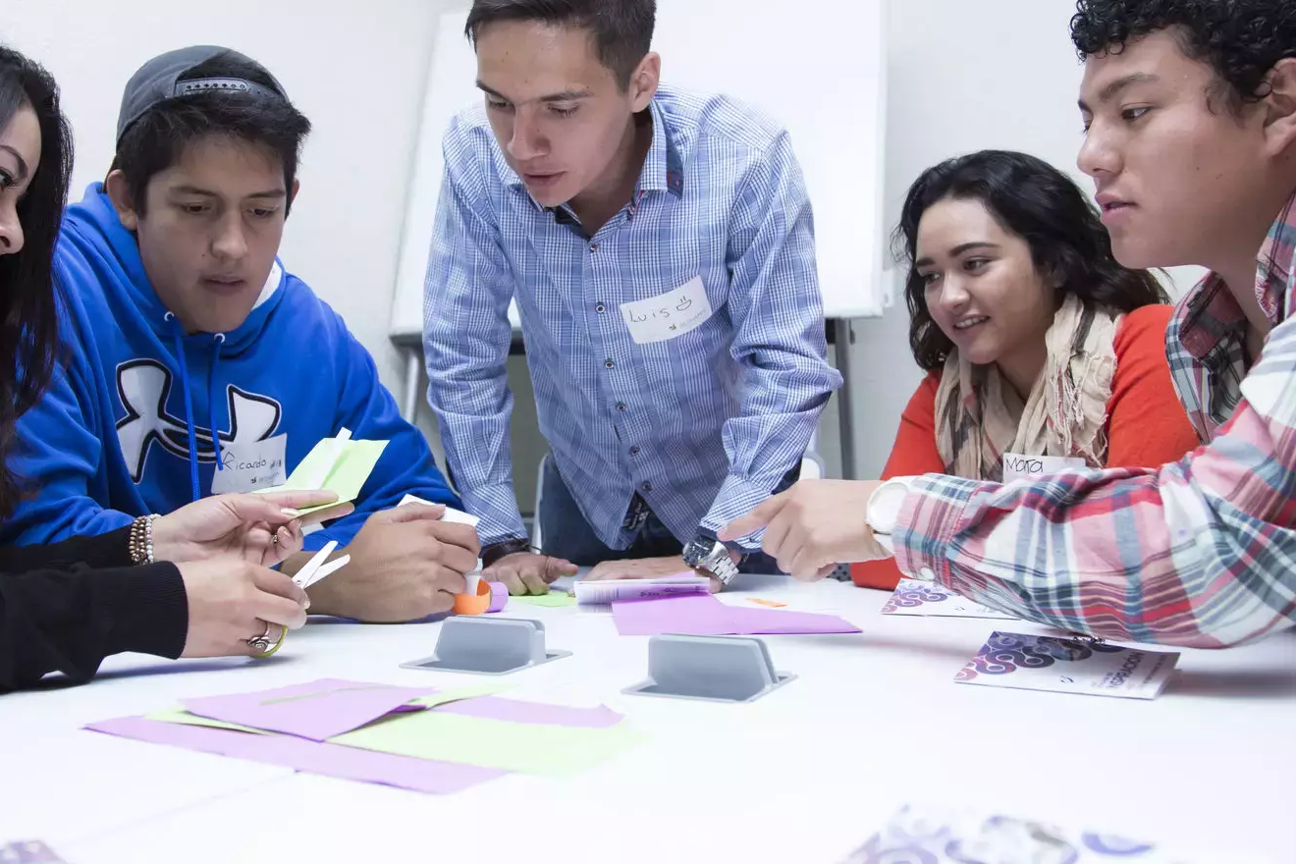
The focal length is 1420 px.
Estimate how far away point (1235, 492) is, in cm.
83.2
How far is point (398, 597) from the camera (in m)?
1.182
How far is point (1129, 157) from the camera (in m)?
1.064
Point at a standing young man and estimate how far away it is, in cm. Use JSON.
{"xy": [618, 278], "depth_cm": 161.7}
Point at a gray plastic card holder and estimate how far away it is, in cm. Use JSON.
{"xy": [489, 646], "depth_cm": 95.4}
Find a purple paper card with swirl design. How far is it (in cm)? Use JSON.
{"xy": [1069, 667], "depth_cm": 90.5}
